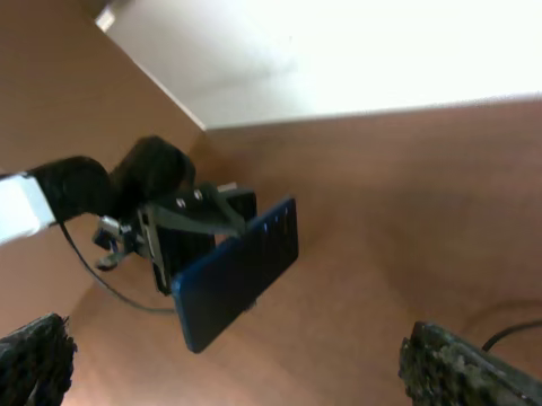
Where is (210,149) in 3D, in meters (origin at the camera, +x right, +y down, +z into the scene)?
(-0.163, -0.143, 0.967)

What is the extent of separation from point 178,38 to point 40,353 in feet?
2.612

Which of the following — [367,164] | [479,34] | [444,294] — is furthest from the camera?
[367,164]

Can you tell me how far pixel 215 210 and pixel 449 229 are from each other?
272 millimetres

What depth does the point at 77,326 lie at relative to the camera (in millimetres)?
818

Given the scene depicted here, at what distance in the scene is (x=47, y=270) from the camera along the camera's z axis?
856mm

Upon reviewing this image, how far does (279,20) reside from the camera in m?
0.576

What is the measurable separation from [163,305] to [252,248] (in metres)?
0.422

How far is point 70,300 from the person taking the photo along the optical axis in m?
0.895

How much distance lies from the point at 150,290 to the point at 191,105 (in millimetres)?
527

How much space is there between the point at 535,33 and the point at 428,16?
0.358ft

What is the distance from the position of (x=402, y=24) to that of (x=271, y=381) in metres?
0.471

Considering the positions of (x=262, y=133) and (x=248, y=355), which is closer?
(x=248, y=355)

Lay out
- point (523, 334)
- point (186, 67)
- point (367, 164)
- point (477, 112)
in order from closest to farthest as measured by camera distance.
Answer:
1. point (523, 334)
2. point (477, 112)
3. point (367, 164)
4. point (186, 67)

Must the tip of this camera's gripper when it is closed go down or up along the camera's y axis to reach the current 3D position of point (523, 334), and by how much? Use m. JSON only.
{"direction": "down", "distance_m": 0.078}

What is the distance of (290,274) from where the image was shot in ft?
1.732

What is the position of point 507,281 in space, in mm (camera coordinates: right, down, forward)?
(222, 74, 363)

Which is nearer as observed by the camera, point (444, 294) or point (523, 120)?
point (444, 294)

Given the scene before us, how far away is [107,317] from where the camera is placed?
2.486 ft

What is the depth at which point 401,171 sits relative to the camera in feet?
1.721

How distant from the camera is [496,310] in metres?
0.352

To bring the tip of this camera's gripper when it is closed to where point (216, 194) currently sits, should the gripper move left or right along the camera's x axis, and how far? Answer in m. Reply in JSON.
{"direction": "left", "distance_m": 0.043}

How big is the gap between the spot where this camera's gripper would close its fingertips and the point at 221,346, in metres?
0.461

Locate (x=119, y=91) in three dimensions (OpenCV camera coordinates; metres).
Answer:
(-0.399, -0.291, 0.926)

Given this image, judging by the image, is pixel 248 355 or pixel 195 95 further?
pixel 195 95

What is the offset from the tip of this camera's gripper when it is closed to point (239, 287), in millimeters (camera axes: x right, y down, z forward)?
(-19, 37, 216)

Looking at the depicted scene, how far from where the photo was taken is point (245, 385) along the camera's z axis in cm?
45.7
